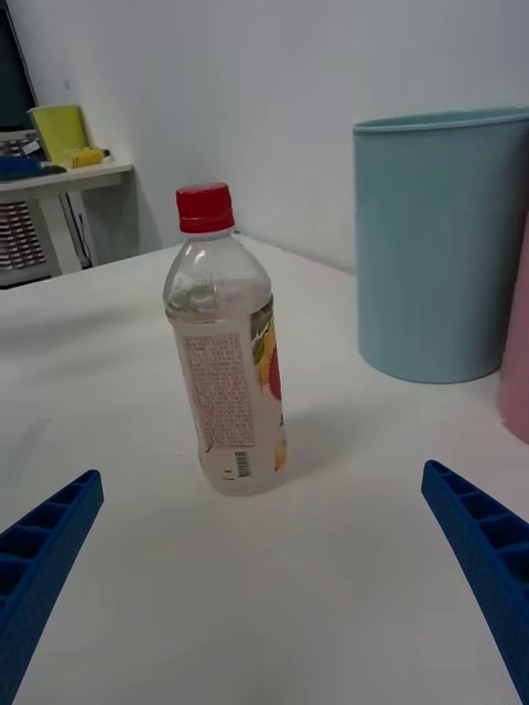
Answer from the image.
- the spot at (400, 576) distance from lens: 25 centimeters.
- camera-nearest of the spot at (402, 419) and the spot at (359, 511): The spot at (359, 511).
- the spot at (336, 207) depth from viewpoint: 68 centimeters.
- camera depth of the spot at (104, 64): 141 centimeters.
